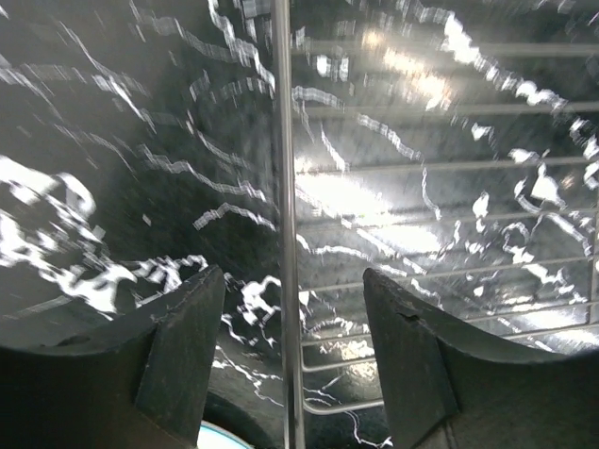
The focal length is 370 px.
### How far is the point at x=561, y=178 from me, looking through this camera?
0.241m.

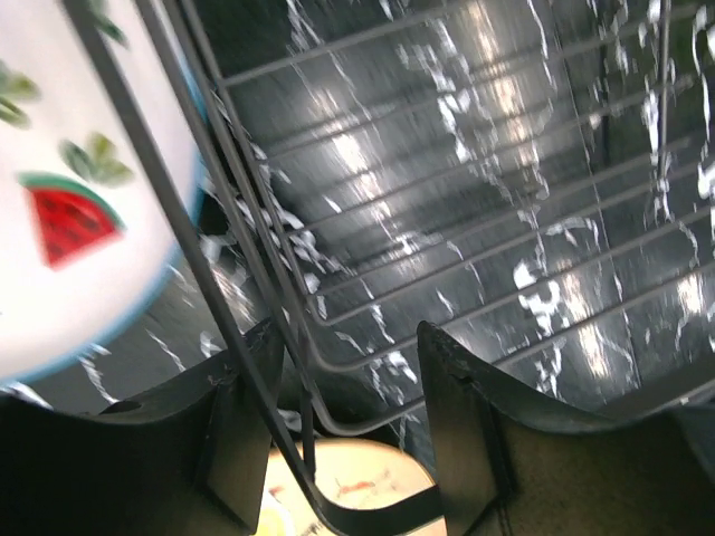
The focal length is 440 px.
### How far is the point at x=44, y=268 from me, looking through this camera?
0.172m.

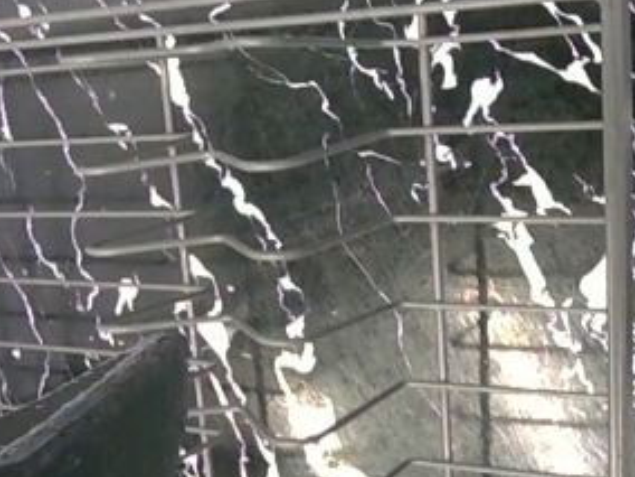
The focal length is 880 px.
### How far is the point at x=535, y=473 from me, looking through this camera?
0.322m.

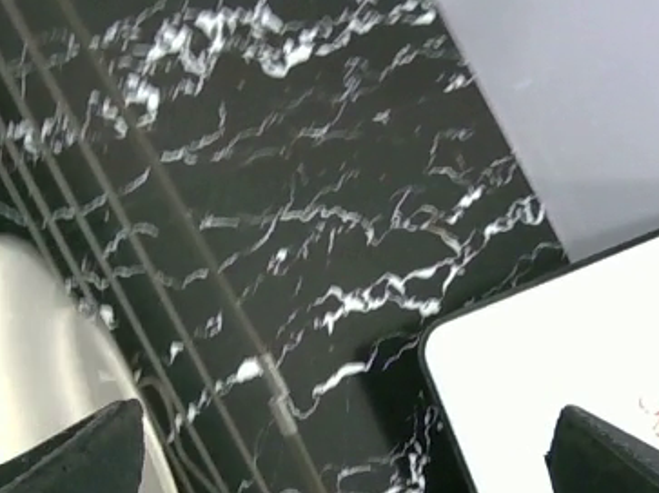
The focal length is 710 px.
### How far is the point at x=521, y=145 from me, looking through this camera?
0.666m.

